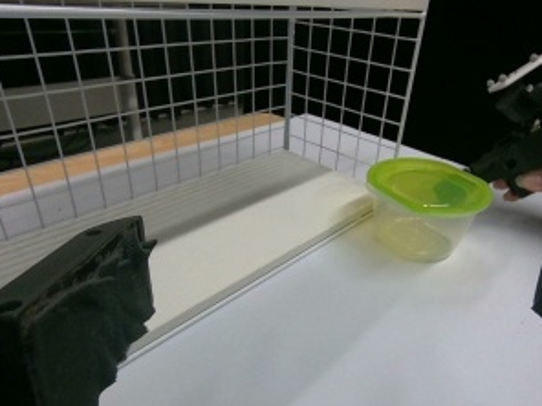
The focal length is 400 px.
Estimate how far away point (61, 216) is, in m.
0.340
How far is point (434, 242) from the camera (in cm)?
33.5
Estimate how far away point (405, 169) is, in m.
0.385
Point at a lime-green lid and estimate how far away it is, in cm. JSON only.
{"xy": [427, 185], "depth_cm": 38.1}
